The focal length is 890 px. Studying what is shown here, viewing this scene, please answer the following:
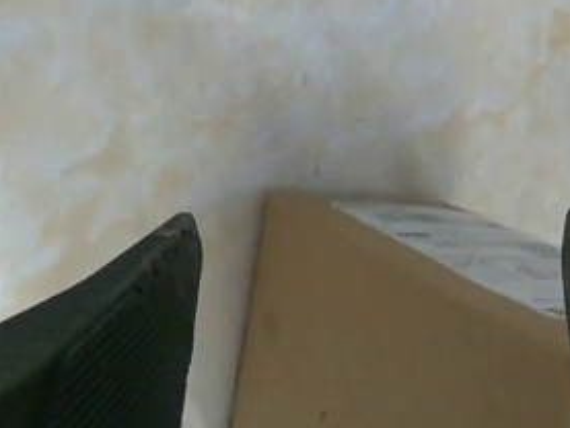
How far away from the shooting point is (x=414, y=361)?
0.272m

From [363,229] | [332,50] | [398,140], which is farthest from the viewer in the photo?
[398,140]

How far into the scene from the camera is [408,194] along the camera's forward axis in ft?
1.268

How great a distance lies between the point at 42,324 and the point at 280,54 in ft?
0.836

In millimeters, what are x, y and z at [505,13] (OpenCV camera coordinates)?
(99, -90, 384)

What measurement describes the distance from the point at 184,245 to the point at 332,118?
22.6cm

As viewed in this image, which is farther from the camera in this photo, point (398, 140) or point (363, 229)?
point (398, 140)

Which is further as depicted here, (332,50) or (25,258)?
(332,50)

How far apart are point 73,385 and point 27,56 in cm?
23.3

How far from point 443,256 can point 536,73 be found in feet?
0.504

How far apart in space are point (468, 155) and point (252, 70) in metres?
0.113

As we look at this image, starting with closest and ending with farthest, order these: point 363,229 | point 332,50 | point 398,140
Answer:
point 363,229
point 332,50
point 398,140

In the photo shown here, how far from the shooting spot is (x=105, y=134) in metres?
0.325

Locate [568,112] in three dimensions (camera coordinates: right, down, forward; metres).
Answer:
(0.137, -0.049, 0.414)

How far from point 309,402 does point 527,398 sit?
0.111 meters

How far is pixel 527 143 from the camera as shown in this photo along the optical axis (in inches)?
16.06

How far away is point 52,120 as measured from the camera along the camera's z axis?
1.036 ft

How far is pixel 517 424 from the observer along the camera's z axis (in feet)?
0.762

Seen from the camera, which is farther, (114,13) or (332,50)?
(332,50)

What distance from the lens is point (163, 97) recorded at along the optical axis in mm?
330

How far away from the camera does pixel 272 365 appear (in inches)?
13.69

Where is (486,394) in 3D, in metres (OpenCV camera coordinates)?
(0.055, 0.048, 0.242)

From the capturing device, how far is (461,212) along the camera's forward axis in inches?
14.57
